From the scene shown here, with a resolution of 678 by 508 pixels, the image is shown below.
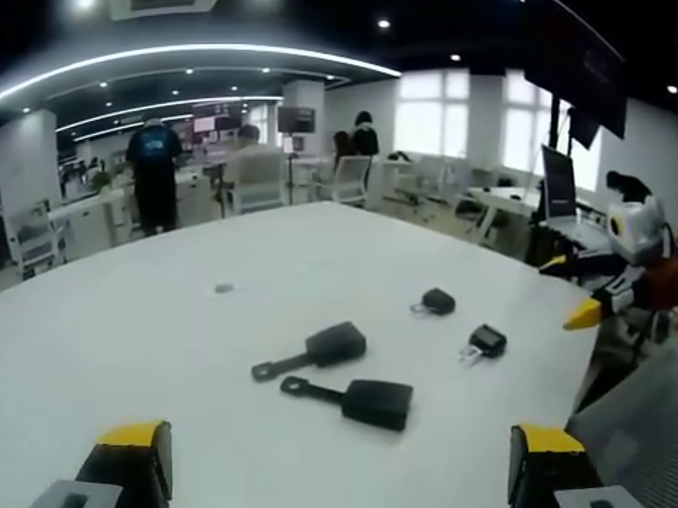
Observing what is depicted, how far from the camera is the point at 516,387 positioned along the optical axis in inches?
12.60

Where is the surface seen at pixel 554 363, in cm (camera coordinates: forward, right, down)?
(35.4, 33.4, 15.9)

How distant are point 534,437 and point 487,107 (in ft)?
16.194

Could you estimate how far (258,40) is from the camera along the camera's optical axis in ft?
11.624

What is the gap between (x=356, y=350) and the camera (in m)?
0.388

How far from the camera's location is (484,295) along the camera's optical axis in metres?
0.570

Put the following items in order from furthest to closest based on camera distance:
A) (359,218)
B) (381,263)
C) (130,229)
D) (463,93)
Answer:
1. (463,93)
2. (130,229)
3. (359,218)
4. (381,263)

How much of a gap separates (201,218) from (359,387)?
3.466 metres

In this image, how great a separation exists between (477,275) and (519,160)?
4.019m

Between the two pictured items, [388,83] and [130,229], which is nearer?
[130,229]

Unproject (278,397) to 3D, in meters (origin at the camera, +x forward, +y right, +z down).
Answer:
(0.320, -0.071, 0.168)

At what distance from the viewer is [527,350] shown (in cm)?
39.0

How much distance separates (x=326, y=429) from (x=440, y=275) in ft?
1.571

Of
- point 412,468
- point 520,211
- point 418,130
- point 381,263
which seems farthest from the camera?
point 418,130

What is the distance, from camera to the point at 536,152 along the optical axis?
3433 millimetres

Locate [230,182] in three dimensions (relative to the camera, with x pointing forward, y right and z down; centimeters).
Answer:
(273.8, -104.8, -70.7)

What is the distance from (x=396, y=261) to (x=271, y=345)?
0.422 metres

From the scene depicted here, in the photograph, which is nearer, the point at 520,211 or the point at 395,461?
the point at 395,461

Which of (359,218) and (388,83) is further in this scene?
(388,83)

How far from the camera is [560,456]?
2.35 inches

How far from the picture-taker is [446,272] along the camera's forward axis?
26.72 inches

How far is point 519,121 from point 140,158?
15.666 ft

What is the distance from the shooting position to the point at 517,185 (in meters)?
3.672
